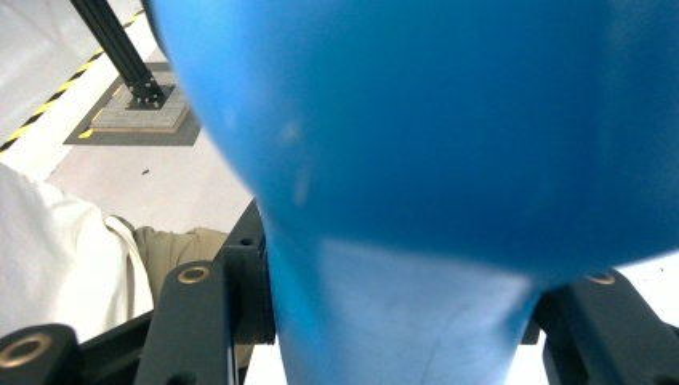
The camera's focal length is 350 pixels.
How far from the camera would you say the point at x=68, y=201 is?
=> 35.9 cm
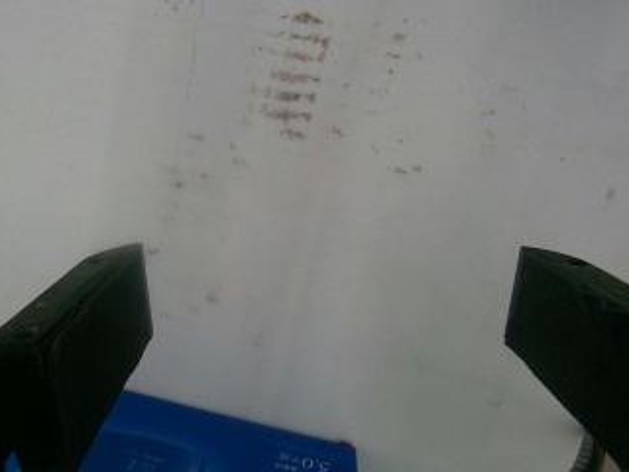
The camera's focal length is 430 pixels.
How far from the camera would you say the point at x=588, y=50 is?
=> 25.1 cm
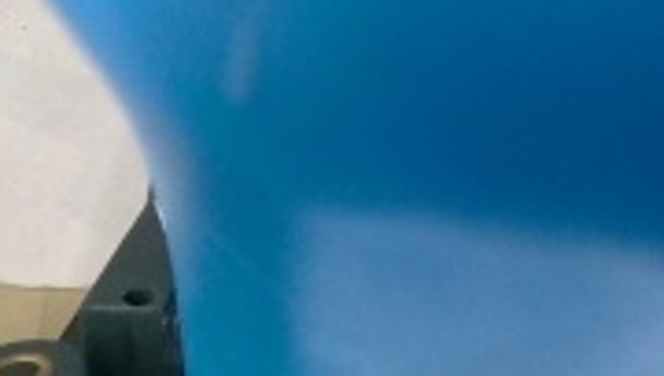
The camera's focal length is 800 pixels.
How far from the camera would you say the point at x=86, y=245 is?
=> 130.8 cm
